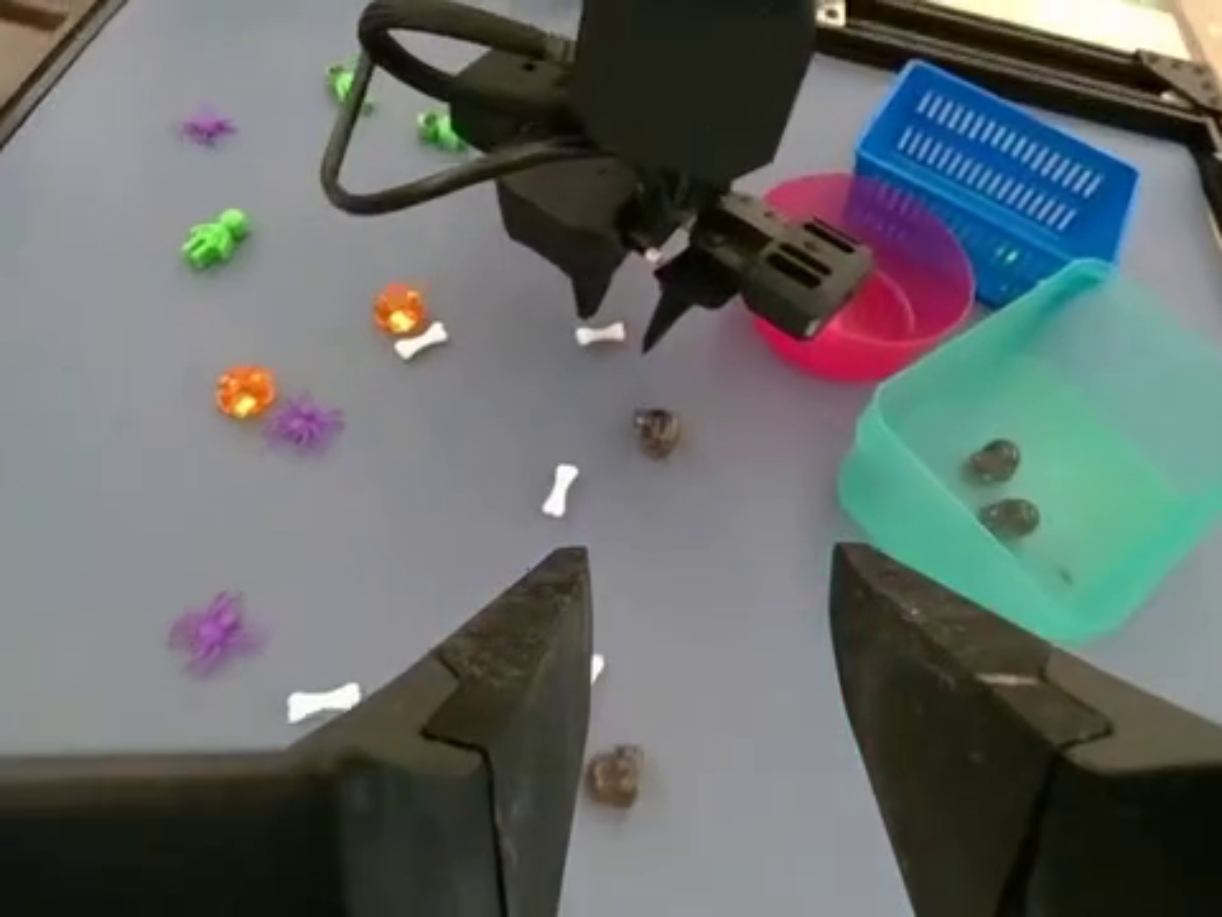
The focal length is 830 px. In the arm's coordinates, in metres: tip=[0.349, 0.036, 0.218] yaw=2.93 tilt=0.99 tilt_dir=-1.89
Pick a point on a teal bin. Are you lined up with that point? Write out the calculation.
Teal bin: pixel (1149, 431)
Spot straight below the gripper: (557, 869)
Gap right in the picture ≈ 0.296 m
Gap up in the picture ≈ 0.212 m
Picture right, in the arm's axes = (cos(yaw), sin(yaw)) = (cos(2.93), sin(2.93)) = (-0.978, 0.210)
Picture up, in the arm's axes = (-sin(yaw), cos(yaw)) = (-0.210, -0.978)
Move = gap right × picture right + gap up × picture up = 0.296 × (-0.978, 0.210) + 0.212 × (-0.210, -0.978) = (-0.334, -0.145) m
Target = tip + move = (0.349, 0.036) + (-0.334, -0.145) = (0.015, -0.109) m
Distance to move = √((-0.334)² + (-0.145)²) = 0.364 m
Lined up (within 0.02 m)? 0.364 ≥ 0.02, so no
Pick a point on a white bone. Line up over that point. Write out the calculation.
White bone: pixel (436, 334)
Spot straight below the gripper: (557, 869)
Gap right in the picture ≈ -0.072 m
Gap up in the picture ≈ 0.226 m
Picture right, in the arm's axes = (cos(yaw), sin(yaw)) = (cos(2.93), sin(2.93)) = (-0.978, 0.210)
Picture up, in the arm's axes = (-sin(yaw), cos(yaw)) = (-0.210, -0.978)
Move = gap right × picture right + gap up × picture up = -0.072 × (-0.978, 0.210) + 0.226 × (-0.210, -0.978) = (0.023, -0.236) m
Target = tip + move = (0.349, 0.036) + (0.023, -0.236) = (0.372, -0.200) m
Distance to move = √(0.023² + (-0.236)²) = 0.237 m
Lined up already (within 0.02 m)? 0.237 ≥ 0.02, so no
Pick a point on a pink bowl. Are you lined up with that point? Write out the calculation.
Pink bowl: pixel (905, 309)
Spot straight below the gripper: (557, 869)
Gap right in the picture ≈ 0.175 m
Gap up in the picture ≈ 0.284 m
Picture right, in the arm's axes = (cos(yaw), sin(yaw)) = (cos(2.93), sin(2.93)) = (-0.978, 0.210)
Picture up, in the arm's axes = (-sin(yaw), cos(yaw)) = (-0.210, -0.978)
Move = gap right × picture right + gap up × picture up = 0.175 × (-0.978, 0.210) + 0.284 × (-0.210, -0.978) = (-0.231, -0.241) m
Target = tip + move = (0.349, 0.036) + (-0.231, -0.241) = (0.118, -0.205) m
Distance to move = √((-0.231)² + (-0.241)²) = 0.334 m
Lined up (within 0.02 m)? 0.334 ≥ 0.02, so no
